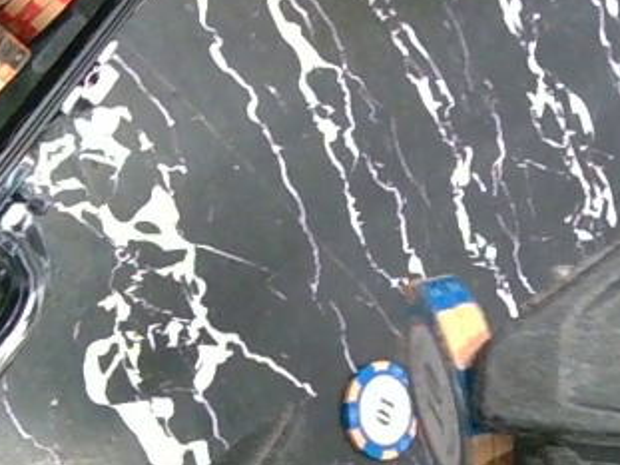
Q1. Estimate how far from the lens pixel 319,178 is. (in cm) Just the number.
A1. 34.8

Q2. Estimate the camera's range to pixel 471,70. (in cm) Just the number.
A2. 42.1

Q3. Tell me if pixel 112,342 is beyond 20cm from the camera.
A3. Yes

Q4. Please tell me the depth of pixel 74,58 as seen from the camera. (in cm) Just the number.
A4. 25.1

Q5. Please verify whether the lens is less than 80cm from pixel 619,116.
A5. Yes

